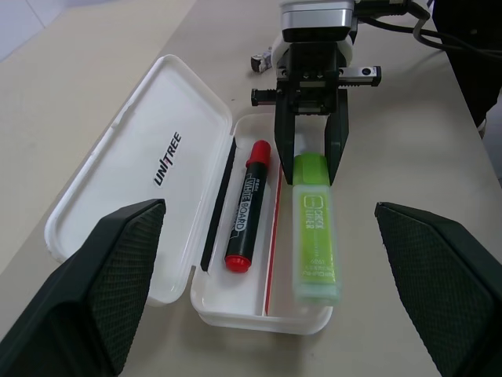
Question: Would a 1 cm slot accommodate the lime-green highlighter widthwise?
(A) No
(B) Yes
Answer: A

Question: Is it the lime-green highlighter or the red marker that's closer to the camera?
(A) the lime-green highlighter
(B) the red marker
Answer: A

